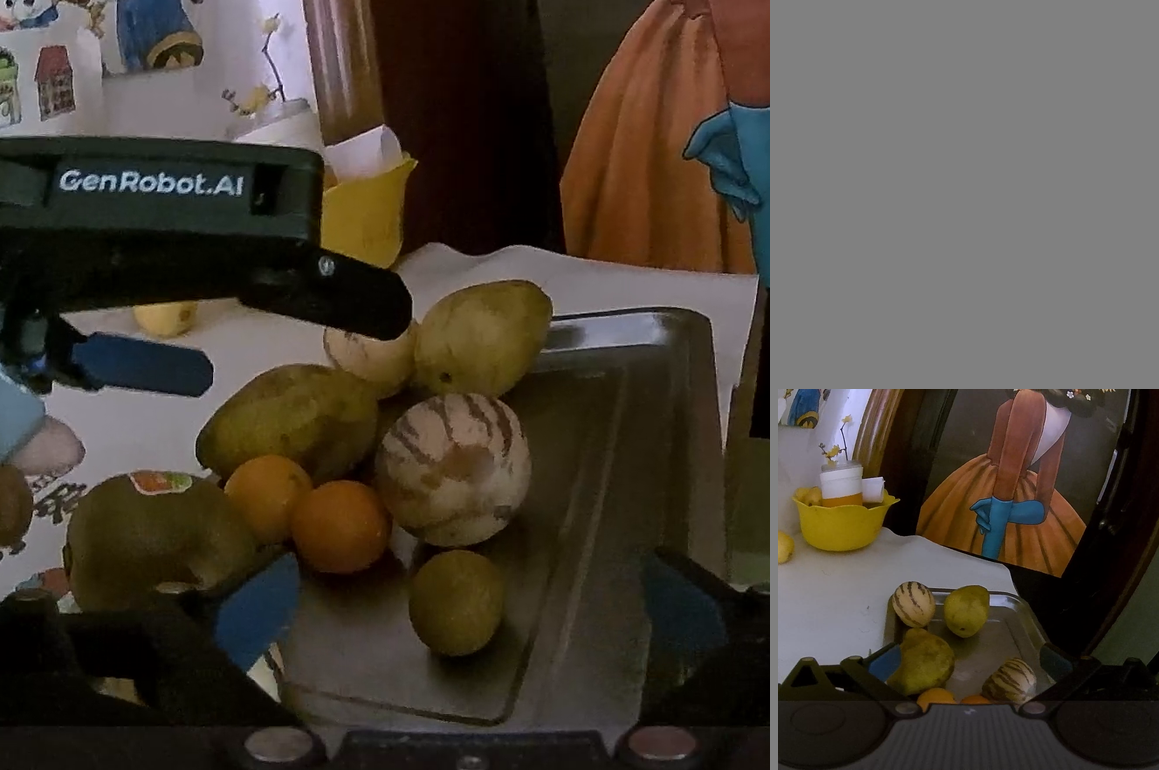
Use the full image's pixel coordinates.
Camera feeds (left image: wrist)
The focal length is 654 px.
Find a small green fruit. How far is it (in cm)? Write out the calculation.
Location: (455, 600)
Edge pixels: (408, 604), (505, 604)
Span in pixels = 505 - 408 = 97 px
Actual span ≈ 2.6 cm
Depth = focal length * actual span / span in pixels = 654 * 2.6 / 97 = 17.5 cm
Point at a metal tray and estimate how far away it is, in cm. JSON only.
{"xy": [603, 460], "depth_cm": 25.2}
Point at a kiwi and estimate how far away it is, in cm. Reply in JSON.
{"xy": [155, 540], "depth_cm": 17.3}
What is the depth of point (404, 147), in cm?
63.6
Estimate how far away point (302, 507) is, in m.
0.215
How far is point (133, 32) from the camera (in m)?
0.465
